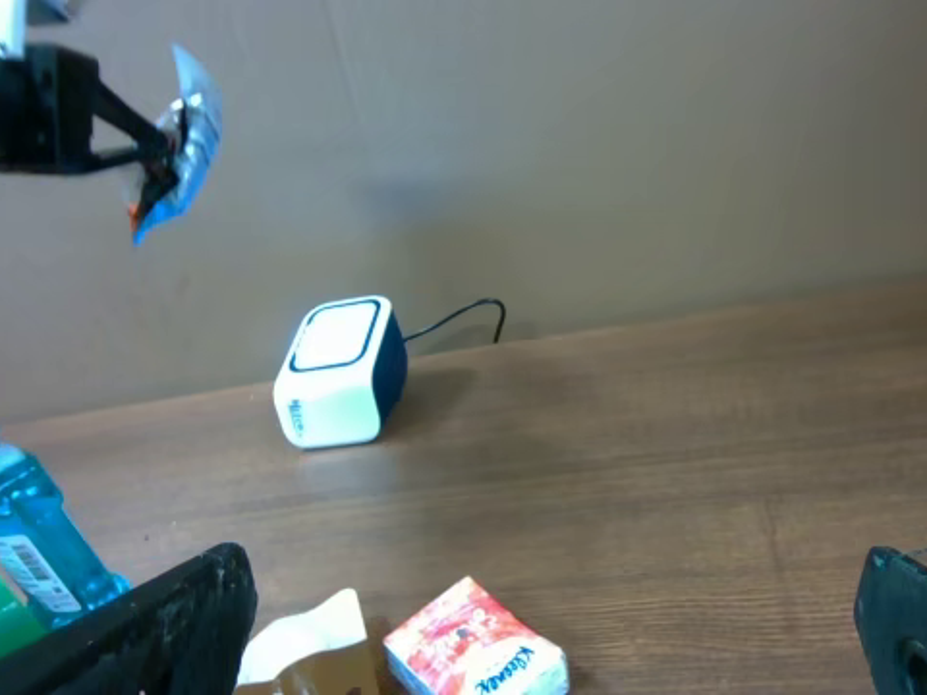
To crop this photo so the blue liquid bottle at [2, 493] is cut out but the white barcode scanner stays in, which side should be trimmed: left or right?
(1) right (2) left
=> 2
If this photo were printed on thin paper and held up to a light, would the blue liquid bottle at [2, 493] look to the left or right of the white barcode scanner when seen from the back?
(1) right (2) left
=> 1
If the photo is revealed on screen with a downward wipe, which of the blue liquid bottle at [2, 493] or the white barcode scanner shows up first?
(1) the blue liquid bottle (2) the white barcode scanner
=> 2
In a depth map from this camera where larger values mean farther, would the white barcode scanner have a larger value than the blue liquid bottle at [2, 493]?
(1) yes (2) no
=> 1
